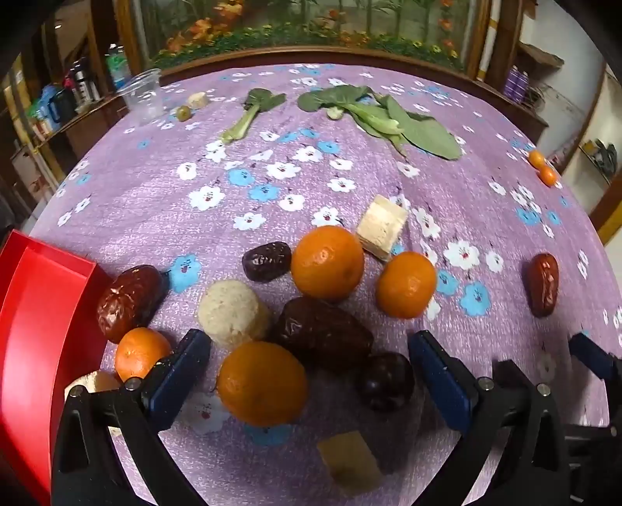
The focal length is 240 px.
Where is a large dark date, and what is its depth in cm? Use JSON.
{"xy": [327, 338], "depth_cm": 9.2}
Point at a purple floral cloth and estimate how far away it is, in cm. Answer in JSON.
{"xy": [158, 194], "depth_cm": 17.1}
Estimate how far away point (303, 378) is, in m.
0.081
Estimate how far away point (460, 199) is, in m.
0.171
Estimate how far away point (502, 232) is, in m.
0.154
